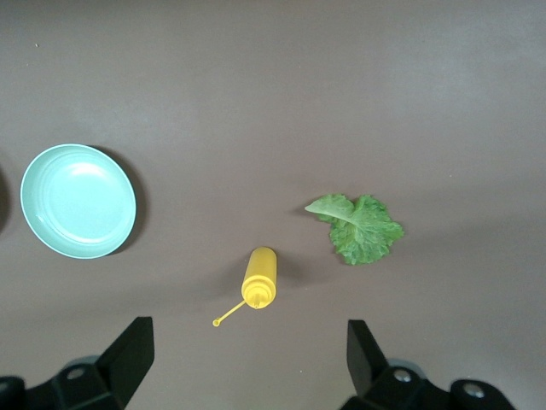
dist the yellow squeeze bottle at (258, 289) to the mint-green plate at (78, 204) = 36.9 cm
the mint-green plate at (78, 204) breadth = 19.9 cm
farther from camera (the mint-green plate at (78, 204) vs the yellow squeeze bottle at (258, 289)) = the mint-green plate
